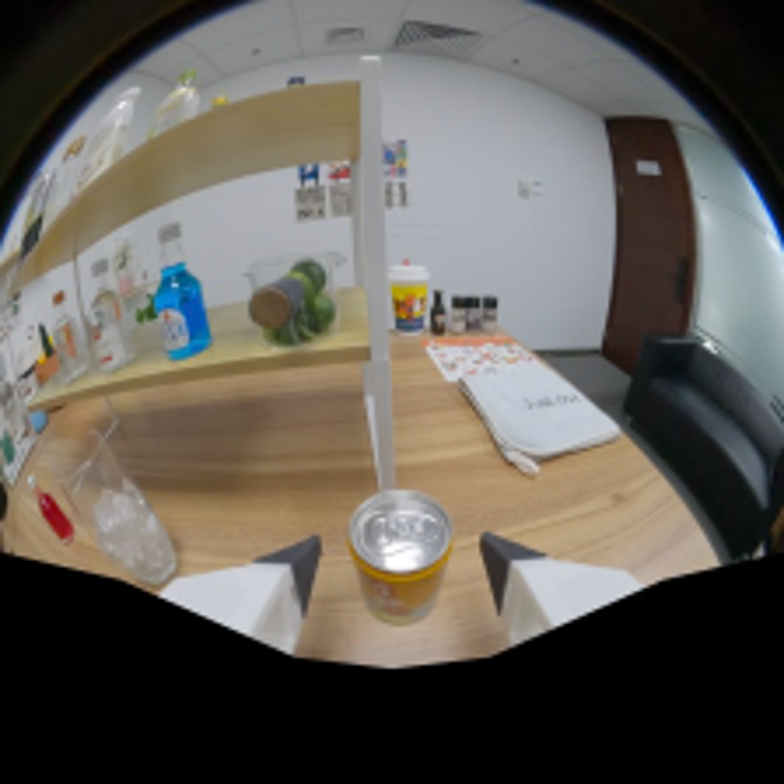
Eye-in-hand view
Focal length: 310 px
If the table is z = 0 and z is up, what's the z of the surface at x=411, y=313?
53mm

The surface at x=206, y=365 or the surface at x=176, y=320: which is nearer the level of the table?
the surface at x=206, y=365

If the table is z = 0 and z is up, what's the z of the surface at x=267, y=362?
155mm

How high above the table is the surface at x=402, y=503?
96mm

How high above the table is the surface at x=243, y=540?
0mm

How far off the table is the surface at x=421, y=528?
95mm

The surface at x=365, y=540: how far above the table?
95mm

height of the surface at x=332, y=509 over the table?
0mm

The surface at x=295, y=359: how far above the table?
154mm

